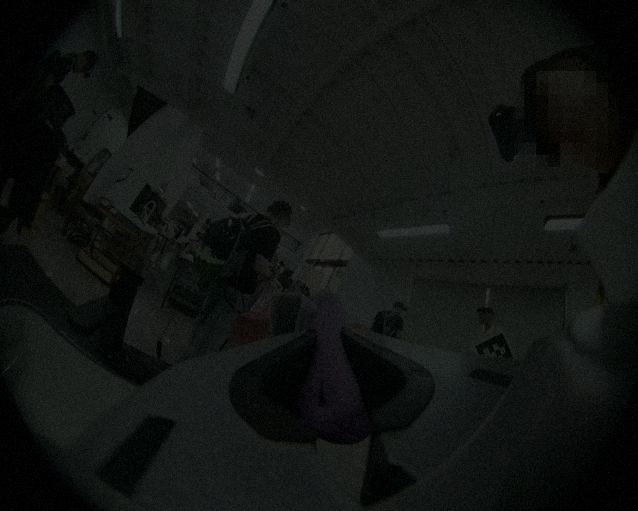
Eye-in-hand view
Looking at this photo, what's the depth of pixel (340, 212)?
roughly 10.9 ft
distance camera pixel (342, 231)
roughly 12.1 ft
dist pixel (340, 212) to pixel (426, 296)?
roughly 9.8 ft
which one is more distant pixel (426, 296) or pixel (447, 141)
pixel (426, 296)
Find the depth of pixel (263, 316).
roughly 5.1 ft
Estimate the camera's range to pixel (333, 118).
roughly 4.9 ft
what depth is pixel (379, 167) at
roughly 6.2 ft
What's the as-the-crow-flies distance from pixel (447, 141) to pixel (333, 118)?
roughly 4.5 ft
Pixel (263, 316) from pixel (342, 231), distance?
roughly 9.0 ft
